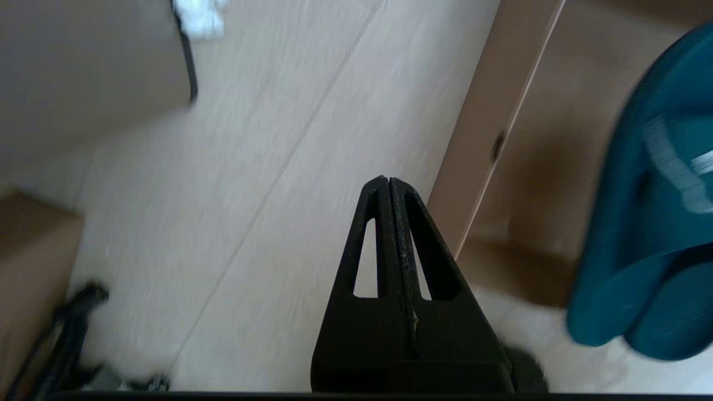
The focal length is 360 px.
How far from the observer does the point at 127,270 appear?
0.513m

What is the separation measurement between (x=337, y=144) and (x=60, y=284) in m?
0.427

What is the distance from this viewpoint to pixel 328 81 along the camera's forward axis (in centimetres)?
42.3

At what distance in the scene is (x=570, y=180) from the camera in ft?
1.568

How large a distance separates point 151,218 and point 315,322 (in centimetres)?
27.8

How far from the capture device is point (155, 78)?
33.7 centimetres

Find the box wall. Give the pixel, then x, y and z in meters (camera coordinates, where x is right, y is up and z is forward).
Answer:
(490,138), at (0.129, 0.064, 0.348)

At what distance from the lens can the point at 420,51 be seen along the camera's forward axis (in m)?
0.412

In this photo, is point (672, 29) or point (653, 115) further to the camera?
point (672, 29)

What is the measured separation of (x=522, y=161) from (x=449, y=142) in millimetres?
101

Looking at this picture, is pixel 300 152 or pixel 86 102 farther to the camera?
pixel 300 152

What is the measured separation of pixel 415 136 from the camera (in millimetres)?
452

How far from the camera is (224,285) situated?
1.731 feet

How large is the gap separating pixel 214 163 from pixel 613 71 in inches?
19.58

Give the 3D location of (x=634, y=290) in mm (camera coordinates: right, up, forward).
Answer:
(269, -82, 346)

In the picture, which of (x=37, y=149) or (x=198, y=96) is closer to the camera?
(x=37, y=149)

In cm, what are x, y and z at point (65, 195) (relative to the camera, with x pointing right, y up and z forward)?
(-37.8, 1.3, 46.3)

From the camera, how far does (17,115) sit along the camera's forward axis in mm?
206
